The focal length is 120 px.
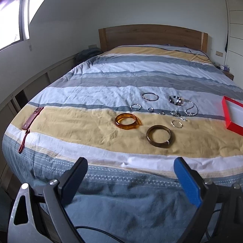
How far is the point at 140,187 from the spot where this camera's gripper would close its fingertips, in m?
0.112

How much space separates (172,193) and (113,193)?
12.1cm

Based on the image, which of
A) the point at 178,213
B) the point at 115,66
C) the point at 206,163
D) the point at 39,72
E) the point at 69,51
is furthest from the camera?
the point at 69,51

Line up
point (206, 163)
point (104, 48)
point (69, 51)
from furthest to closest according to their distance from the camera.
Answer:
point (104, 48) > point (69, 51) > point (206, 163)

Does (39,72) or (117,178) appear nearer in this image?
(117,178)

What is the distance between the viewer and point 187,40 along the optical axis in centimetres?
128.0

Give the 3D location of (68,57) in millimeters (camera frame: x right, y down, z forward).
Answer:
(-906, -1081, 1572)

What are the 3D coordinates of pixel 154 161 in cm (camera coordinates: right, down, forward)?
(7.8, 9.4, 25.3)

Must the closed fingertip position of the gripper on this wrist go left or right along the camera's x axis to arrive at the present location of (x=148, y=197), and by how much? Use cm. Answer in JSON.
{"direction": "right", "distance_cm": 3.9}

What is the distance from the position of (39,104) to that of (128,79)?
55.1 cm

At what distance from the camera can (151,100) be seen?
1.465ft

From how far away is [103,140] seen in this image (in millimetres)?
326

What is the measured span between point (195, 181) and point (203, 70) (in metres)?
1.145

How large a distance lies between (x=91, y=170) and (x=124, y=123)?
184 mm

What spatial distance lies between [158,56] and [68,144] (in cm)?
130.2

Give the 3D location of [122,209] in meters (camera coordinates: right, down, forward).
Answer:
(-0.003, 0.161, 0.166)

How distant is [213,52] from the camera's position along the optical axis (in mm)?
1263

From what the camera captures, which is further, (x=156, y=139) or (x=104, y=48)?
(x=104, y=48)

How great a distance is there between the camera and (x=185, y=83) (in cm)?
54.6

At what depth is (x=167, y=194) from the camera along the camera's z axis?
0.182 metres

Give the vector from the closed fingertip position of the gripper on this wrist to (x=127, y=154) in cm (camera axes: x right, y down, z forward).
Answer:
(0.3, 4.3, 15.4)

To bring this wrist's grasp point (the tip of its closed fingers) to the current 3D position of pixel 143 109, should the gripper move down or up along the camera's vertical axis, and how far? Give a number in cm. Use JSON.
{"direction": "up", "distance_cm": 8.6}

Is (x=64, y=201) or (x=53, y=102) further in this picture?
(x=53, y=102)

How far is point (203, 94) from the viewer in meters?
0.456

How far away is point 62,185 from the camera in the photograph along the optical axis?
0.210ft

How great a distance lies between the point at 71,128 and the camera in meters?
0.375

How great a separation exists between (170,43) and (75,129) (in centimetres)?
189.1
